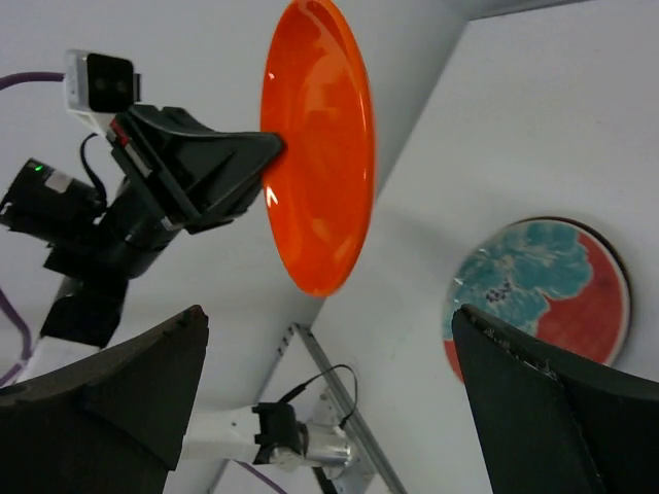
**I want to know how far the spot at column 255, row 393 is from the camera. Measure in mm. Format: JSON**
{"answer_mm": 1023}

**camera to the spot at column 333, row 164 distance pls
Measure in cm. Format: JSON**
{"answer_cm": 23.1}

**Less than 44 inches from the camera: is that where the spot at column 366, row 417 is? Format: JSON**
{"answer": true}

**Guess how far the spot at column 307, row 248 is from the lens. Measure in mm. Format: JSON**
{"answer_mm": 252}

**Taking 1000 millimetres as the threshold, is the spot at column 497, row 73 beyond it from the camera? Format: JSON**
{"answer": false}

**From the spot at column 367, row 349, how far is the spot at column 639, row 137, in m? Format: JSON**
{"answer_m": 0.479}

